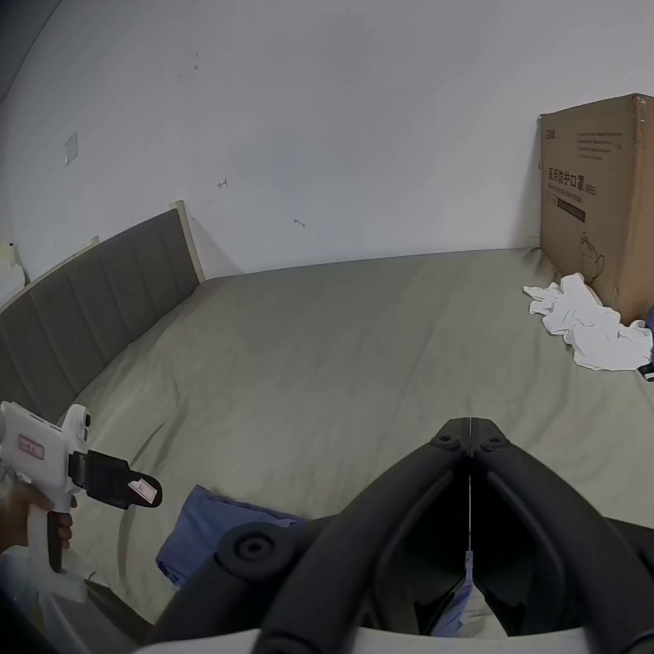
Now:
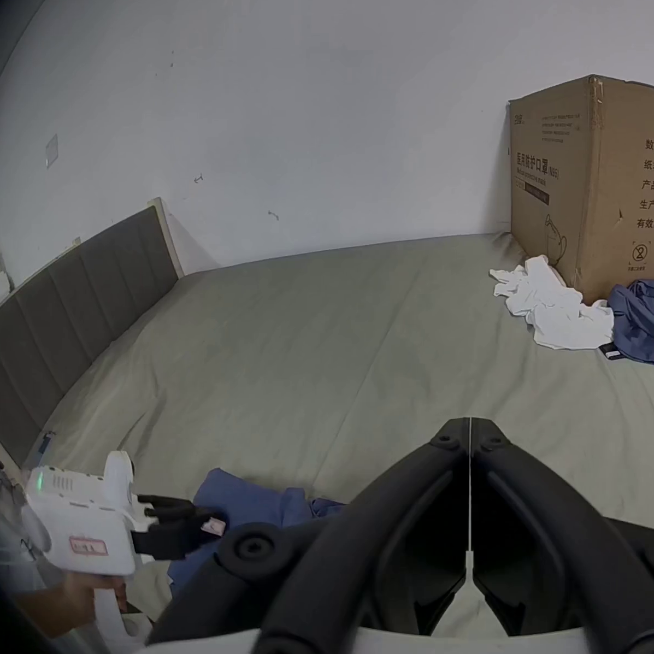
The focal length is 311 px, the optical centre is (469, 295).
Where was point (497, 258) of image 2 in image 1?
[529, 274]
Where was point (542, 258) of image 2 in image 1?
[578, 276]
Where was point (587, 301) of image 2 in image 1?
[625, 321]
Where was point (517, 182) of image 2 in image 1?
[549, 198]
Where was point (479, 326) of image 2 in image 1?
[517, 344]
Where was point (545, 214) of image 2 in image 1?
[580, 232]
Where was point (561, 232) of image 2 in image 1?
[599, 250]
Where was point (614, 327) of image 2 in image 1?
[653, 348]
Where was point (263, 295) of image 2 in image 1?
[289, 305]
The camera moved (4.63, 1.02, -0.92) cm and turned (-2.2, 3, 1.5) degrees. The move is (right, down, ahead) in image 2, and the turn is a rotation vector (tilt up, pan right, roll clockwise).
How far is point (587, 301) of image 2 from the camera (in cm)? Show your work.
Same point in image 1: (625, 321)
Lens distortion: too large to triangulate
Depth by eye ≈ 65.9 cm
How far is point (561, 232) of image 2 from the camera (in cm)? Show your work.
Same point in image 1: (599, 250)
Lens distortion: too large to triangulate
Depth by eye ≈ 69.9 cm
